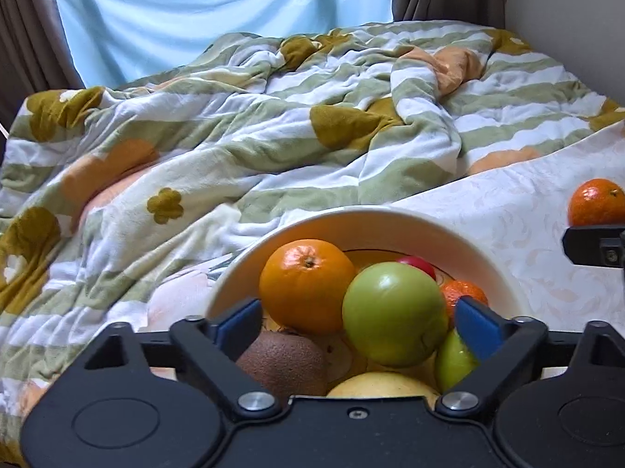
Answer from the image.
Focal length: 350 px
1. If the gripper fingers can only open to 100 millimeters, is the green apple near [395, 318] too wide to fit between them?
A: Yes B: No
B
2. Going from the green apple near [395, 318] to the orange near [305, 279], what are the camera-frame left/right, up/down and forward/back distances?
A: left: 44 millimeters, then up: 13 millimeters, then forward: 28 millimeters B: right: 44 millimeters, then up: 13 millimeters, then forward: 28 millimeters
A
